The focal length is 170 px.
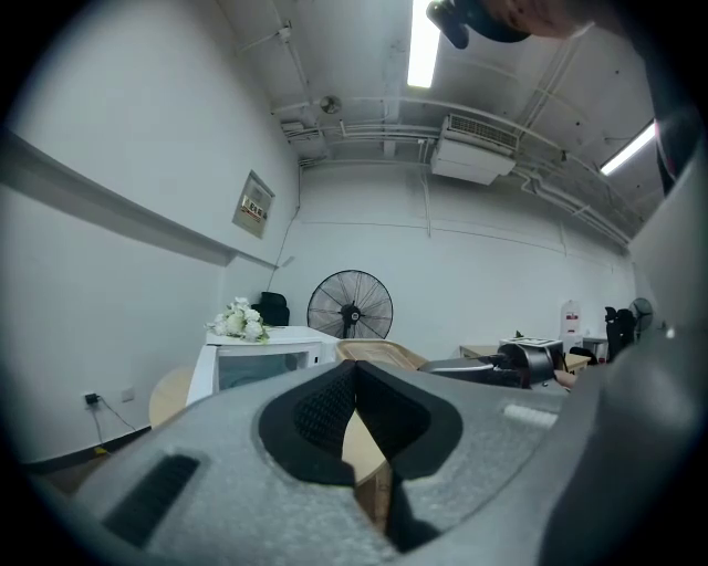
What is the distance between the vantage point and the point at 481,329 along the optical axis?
5.721 ft

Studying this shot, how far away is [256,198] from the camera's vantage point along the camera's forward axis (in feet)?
4.610

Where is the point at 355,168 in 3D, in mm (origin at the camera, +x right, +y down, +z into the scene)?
(13, -1592, 2112)

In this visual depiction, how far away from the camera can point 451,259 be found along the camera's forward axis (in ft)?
6.193

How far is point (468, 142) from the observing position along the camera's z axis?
1321 mm

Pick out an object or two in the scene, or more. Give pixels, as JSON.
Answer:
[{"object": "point", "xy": [357, 375]}]

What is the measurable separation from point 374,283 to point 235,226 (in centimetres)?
130.3

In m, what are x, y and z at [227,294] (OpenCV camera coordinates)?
(-1.123, 0.122, 1.269)

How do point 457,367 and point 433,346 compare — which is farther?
point 433,346

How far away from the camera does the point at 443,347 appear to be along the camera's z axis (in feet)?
5.760

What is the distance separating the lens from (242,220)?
128.5cm

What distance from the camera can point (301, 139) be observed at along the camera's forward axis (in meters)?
1.673

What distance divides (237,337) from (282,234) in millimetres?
1793

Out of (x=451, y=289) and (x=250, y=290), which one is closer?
(x=250, y=290)

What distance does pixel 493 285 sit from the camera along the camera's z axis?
1799 millimetres

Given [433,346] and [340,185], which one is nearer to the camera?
[433,346]

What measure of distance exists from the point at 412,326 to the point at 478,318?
2.866 feet

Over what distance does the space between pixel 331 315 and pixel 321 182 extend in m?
1.852
